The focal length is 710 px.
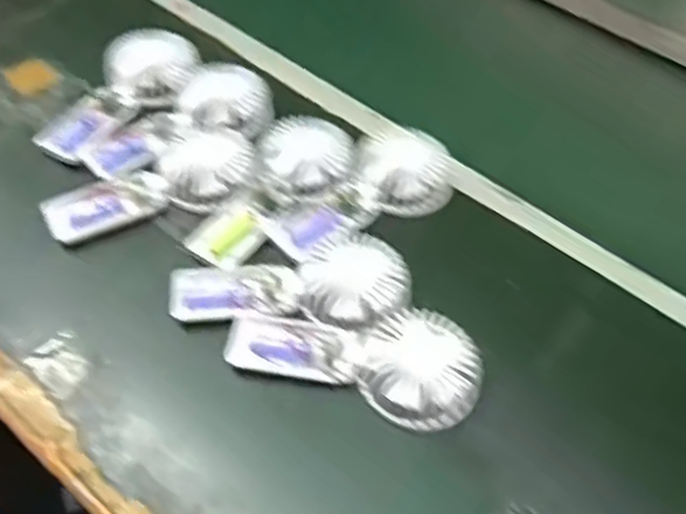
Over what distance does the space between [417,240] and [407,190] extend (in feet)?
0.203

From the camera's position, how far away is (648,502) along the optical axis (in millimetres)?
590

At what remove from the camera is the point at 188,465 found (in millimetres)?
500

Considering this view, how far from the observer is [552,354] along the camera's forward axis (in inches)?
25.88

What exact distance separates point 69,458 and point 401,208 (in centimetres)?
33.2

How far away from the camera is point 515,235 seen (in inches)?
25.91

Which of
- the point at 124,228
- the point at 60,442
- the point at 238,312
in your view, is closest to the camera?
the point at 60,442

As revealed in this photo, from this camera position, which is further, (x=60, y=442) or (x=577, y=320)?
(x=577, y=320)

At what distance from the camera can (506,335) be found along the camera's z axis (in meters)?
0.674

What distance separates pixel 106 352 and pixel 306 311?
0.516ft

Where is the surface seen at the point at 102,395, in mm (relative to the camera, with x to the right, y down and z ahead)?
(-180, 103, 531)

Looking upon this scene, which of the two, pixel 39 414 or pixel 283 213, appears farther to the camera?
pixel 283 213

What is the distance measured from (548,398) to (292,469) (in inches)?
10.67

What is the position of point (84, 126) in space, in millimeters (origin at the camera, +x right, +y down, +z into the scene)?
(-243, -123, 670)

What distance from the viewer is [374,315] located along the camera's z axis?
54.1 centimetres

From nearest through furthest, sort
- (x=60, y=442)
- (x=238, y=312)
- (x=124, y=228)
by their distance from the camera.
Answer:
(x=60, y=442), (x=238, y=312), (x=124, y=228)

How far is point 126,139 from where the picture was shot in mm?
677

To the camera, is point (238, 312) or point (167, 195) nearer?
point (238, 312)

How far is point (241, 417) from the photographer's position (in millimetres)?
523

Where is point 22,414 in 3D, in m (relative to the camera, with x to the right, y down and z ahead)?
(-0.228, 0.112, 0.507)

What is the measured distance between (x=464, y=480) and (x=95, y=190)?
1.283ft

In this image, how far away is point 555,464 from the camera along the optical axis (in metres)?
0.636

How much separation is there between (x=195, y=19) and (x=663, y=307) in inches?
24.55
